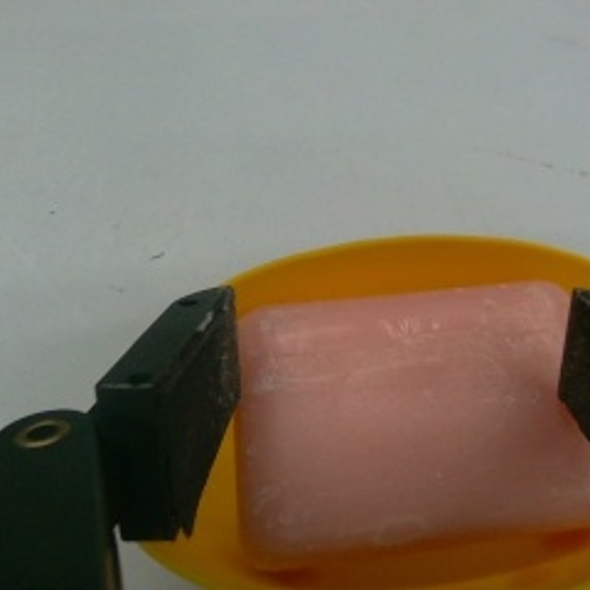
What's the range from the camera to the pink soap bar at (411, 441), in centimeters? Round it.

9cm.

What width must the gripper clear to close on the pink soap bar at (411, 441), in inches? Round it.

2in.

